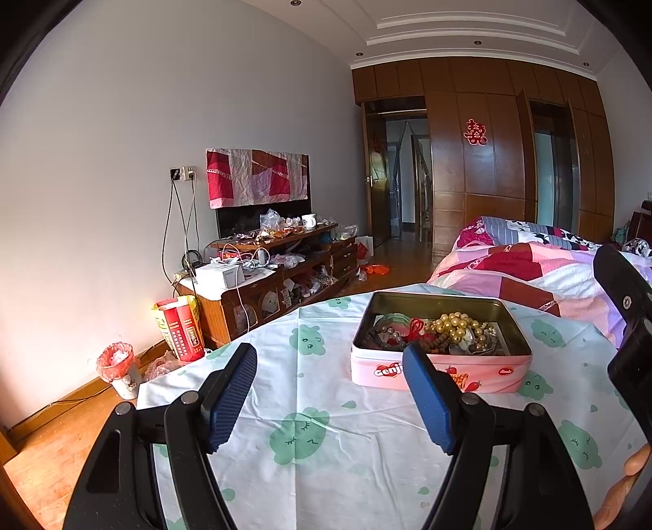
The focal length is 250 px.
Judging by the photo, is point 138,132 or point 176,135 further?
point 176,135

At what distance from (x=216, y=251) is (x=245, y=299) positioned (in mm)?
481

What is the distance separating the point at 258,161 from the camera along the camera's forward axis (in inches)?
57.61

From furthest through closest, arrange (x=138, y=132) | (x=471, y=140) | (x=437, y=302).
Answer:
(x=471, y=140) > (x=138, y=132) > (x=437, y=302)

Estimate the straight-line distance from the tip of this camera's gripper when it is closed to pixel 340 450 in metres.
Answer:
0.11

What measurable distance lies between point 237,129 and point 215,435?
6.183 feet

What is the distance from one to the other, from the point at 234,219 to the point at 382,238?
257.8cm

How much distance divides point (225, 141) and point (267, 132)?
0.43 metres

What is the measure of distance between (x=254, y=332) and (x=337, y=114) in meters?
2.93

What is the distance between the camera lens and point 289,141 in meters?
1.91

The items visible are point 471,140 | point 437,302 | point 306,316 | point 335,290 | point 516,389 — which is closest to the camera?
point 516,389

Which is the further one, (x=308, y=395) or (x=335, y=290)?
(x=335, y=290)

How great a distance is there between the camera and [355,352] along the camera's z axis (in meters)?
0.24

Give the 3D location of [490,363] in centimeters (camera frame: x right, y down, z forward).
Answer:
(15.6, 7.8, 19.5)

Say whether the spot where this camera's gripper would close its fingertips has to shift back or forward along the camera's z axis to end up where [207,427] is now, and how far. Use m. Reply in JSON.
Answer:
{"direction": "back", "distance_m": 0.070}

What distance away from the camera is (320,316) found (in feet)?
1.24

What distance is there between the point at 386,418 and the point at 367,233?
3.19m

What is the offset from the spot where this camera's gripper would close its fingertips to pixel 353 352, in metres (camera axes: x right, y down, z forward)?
(0.025, 0.035, 0.109)

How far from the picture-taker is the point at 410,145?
11.723 feet

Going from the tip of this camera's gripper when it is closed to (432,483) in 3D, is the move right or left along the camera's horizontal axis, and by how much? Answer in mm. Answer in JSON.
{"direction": "right", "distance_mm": 78}

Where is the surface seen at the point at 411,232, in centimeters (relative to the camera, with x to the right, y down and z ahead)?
(143.9, -85.0, 414.8)

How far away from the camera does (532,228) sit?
3.977ft

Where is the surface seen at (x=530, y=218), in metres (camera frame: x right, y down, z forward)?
(2.369, -0.740, 2.159)

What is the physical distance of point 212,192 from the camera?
123.4cm

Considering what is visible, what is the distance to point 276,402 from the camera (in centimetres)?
22.4

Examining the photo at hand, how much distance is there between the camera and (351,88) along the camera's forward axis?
2653 millimetres

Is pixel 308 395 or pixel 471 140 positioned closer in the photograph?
pixel 308 395
